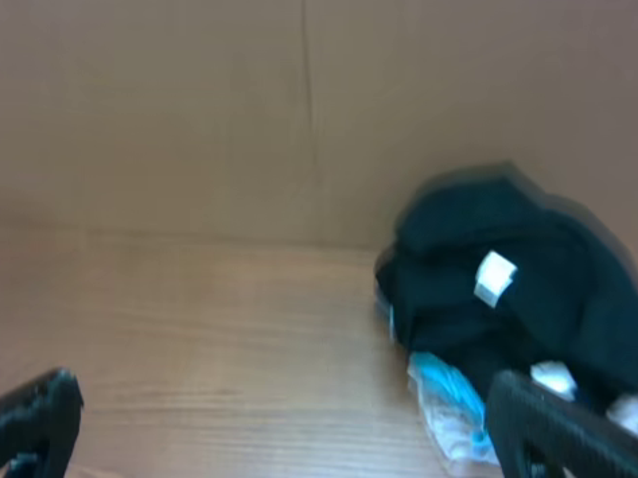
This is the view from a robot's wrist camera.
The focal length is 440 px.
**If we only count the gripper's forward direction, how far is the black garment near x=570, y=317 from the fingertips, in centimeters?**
~26.1 centimeters

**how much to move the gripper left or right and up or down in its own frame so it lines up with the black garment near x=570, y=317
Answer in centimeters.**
26.2 centimeters right, then 16.4 centimeters down

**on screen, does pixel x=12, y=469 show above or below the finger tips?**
below

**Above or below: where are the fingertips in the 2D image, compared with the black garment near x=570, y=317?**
below

